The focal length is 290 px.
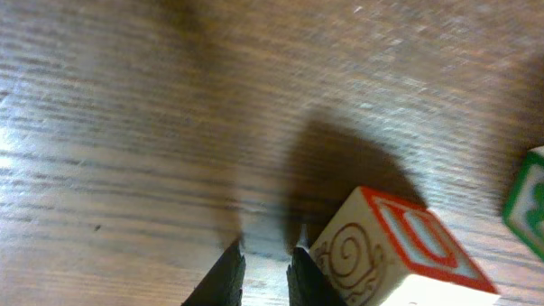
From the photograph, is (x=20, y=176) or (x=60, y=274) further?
(x=60, y=274)

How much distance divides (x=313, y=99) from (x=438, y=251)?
0.168ft

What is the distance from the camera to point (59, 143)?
0.069 metres

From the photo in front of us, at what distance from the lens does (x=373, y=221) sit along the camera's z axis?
0.246 feet

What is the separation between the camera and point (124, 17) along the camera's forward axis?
57mm

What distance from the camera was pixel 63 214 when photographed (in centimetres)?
8.0

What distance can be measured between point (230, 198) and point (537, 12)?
0.084 m

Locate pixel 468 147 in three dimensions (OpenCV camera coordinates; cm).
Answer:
(5.5, -0.2, 8.2)

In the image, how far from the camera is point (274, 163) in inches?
3.09

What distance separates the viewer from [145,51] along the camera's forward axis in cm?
6.0

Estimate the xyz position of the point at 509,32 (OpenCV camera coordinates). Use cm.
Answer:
(5.3, -2.7, 6.7)

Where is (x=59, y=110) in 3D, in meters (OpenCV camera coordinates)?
(-0.048, -0.010, 0.064)

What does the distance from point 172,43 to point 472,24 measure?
0.065 meters

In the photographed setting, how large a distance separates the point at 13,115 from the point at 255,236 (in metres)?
0.069

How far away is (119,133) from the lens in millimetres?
69

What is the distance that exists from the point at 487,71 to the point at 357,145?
35 mm

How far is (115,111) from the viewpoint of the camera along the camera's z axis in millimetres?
66

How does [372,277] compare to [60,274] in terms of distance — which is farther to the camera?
[60,274]

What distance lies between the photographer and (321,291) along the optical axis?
6.5 cm

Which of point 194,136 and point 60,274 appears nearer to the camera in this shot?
point 194,136

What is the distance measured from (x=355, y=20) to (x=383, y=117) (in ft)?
0.083
